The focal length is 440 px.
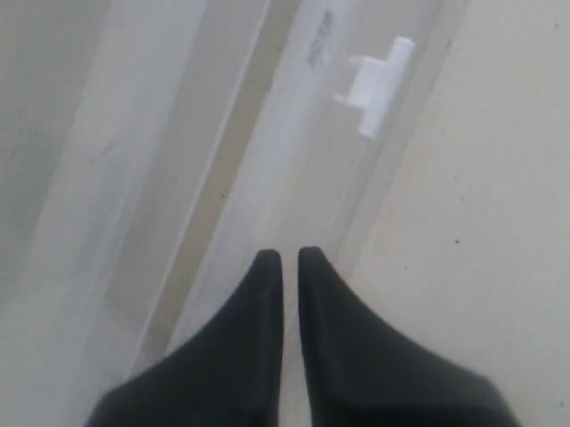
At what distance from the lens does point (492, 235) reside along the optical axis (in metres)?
0.14

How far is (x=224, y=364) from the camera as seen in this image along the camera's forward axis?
66mm

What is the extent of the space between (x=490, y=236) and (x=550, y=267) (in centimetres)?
1.8

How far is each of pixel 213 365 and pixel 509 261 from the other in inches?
4.22

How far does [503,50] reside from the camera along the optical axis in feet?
0.49

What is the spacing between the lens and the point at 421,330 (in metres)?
0.15

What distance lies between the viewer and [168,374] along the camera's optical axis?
0.06 m

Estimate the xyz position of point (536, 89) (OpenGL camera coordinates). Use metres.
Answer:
(0.081, 0.033, -0.142)

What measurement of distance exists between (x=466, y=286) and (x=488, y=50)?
8.0 cm

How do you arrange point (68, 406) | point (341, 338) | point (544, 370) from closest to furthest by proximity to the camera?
point (341, 338) < point (544, 370) < point (68, 406)

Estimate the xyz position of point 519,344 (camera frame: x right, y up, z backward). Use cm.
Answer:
(7.0, -4.5, -13.1)

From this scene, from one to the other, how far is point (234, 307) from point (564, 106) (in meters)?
0.12

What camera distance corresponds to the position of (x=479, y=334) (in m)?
0.14

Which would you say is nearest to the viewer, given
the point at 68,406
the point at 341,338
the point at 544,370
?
the point at 341,338

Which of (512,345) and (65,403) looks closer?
(512,345)

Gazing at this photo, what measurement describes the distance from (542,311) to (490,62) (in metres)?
0.08

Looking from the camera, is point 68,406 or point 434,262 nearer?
point 434,262

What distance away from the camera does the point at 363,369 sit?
0.06 meters

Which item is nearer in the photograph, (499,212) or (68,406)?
(499,212)

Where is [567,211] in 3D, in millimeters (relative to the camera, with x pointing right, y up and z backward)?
(84, -5, -131)

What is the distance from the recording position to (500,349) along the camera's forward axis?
0.13m

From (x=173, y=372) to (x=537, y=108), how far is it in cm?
13.4

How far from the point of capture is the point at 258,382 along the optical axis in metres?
0.07
